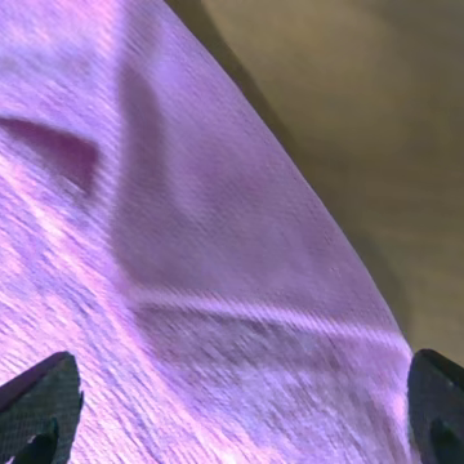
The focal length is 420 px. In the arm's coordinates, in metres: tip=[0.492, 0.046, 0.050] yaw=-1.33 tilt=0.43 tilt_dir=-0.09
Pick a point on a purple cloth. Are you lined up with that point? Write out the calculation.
Purple cloth: at (77, 212)
Going straight down, the gripper lands at: (216, 326)
Gap right in the picture ≈ -0.047 m
Gap up in the picture ≈ 0.039 m
Picture right, in the arm's axes = (cos(yaw), sin(yaw)) = (cos(-1.33), sin(-1.33)) = (0.238, -0.971)
Picture up, in the arm's axes = (-sin(yaw), cos(yaw)) = (0.971, 0.238)
Move = gap right · picture right + gap up · picture up = -0.047 · (0.238, -0.971) + 0.039 · (0.971, 0.238) = (0.027, 0.055) m
New position = tip + move = (0.492, 0.046) + (0.027, 0.055) = (0.519, 0.101) m
Length of the move = √(0.027² + 0.055²) = 0.061 m
Lined up (within 0.02 m)? 0.061 ≥ 0.02, so no
